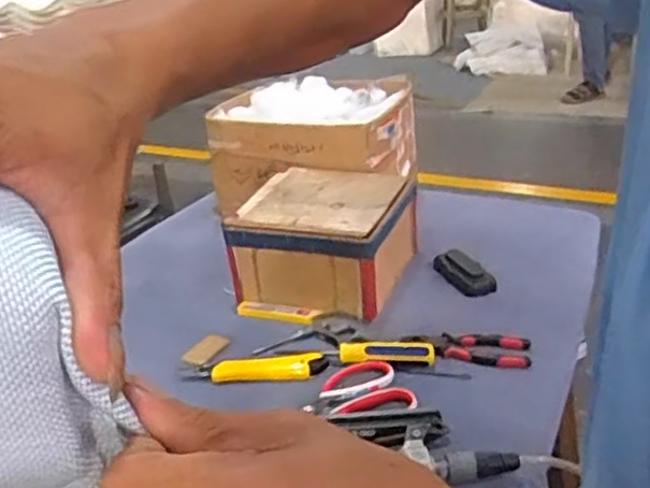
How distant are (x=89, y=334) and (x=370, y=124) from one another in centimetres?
95.9

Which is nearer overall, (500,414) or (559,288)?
(500,414)

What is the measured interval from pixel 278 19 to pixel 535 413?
61.0cm

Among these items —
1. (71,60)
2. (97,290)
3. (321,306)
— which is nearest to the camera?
(97,290)

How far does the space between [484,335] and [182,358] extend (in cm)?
38.5

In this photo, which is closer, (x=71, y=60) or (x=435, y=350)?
(x=71, y=60)

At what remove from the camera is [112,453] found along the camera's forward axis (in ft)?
0.806

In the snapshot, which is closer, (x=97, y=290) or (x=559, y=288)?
(x=97, y=290)

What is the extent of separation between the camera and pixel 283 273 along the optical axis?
3.292ft

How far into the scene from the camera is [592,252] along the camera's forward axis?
1131mm

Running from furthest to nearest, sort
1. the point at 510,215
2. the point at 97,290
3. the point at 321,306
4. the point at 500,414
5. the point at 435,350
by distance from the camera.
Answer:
1. the point at 510,215
2. the point at 321,306
3. the point at 435,350
4. the point at 500,414
5. the point at 97,290

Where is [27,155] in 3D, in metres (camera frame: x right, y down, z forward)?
(-0.090, -0.027, 0.222)

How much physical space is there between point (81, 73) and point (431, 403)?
0.661m

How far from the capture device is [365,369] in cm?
87.9

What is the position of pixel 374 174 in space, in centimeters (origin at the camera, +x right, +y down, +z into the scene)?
(7.6, -10.6, 112.3)

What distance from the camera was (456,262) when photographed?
3.589 feet

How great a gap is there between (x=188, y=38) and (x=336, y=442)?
173mm

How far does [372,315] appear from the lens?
991 mm

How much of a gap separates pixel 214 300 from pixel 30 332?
900mm

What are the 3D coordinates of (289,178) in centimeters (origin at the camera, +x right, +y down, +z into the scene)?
(-5.5, -10.1, 113.1)

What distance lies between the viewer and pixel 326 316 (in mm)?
994

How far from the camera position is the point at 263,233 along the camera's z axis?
995 mm

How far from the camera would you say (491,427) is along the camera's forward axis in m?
0.792
